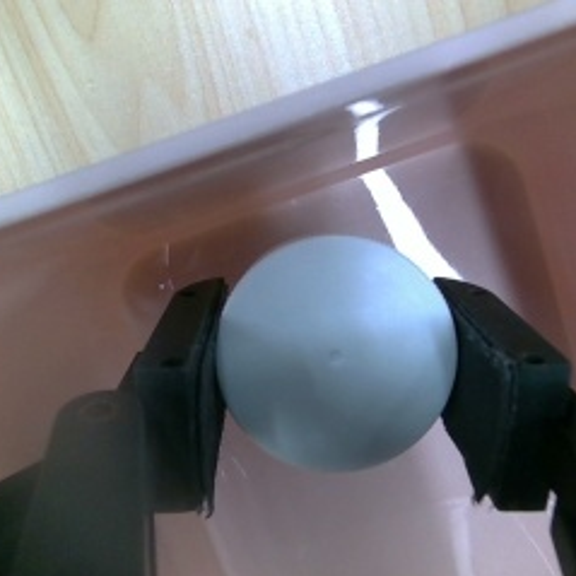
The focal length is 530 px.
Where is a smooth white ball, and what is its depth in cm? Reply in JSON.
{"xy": [336, 333], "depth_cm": 8.4}
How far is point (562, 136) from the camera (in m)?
0.172
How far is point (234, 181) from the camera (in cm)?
17.5
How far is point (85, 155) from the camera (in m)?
0.177
